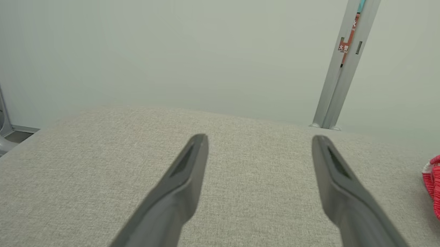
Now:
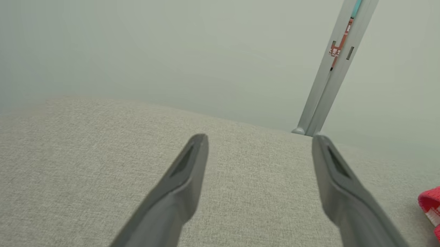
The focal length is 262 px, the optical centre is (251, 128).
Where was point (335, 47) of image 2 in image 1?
[344, 44]
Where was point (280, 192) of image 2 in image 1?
[299, 175]
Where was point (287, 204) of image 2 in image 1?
[306, 185]
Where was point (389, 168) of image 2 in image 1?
[402, 152]
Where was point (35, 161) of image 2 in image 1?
[89, 158]
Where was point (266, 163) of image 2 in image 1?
[285, 151]
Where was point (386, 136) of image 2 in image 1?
[401, 125]
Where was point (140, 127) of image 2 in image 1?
[171, 127]
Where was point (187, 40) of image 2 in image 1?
[204, 48]
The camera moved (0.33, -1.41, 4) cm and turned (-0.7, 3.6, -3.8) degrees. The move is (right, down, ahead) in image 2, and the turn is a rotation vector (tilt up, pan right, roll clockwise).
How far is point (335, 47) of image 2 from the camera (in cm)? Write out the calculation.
Match in image 1: (344, 44)
Lens distortion: small
With the camera's turn undone = (344, 44) rotated by (0.7, -3.6, 3.8) degrees = (331, 48)
Disparity in x = 331 − 335 = -4 px, too small to triangulate
Depth by eye ≈ 67.6 cm
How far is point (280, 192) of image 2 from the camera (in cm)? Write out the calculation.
Match in image 1: (299, 175)
Lens distortion: small
With the camera's turn undone = (299, 175) rotated by (0.7, -3.6, 3.8) degrees = (279, 174)
Disparity in y = 174 − 192 = -18 px
Pixels from centre = 174 − 128 = 46 px
Depth = (focal length × move down − pixels from centre × move ahead) ÷ disparity = (262 × (-1.41) − 46 × 4) ÷ (-18) = (-369.42 − 184) ÷ (-18) = -553.42 ÷ (-18) = 30.7 cm
